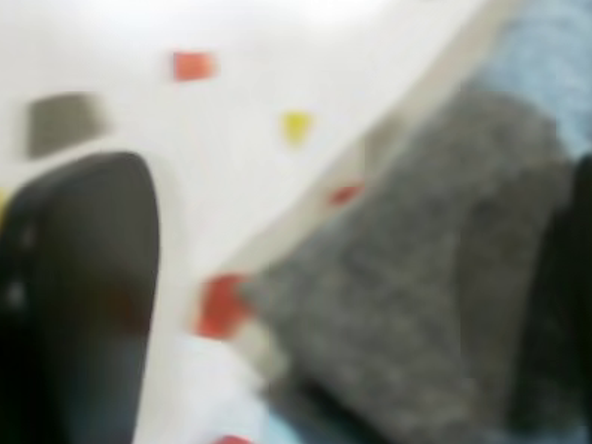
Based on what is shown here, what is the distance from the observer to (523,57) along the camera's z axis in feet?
0.376

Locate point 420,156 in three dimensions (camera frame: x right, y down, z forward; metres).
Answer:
(0.019, -0.010, 0.118)

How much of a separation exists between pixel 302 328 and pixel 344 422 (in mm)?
15

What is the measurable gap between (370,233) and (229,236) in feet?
0.072

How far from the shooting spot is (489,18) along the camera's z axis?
4.79 inches

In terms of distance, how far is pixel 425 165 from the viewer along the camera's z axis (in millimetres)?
117

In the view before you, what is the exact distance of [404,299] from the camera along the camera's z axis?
113 millimetres

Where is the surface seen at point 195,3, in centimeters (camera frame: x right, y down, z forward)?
(-1.4, -3.1, 11.8)

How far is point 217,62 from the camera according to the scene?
12.0 cm

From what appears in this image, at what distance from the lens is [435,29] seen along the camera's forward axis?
12.4cm

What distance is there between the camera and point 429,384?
11.3 cm

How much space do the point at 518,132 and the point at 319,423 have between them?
0.172ft

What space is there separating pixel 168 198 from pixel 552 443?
0.067m

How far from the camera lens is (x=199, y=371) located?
129mm

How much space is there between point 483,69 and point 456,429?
0.172 feet

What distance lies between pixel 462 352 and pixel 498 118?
0.033 m

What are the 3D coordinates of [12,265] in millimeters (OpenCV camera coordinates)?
(-27, 4, 81)

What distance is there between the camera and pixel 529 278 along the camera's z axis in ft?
0.369
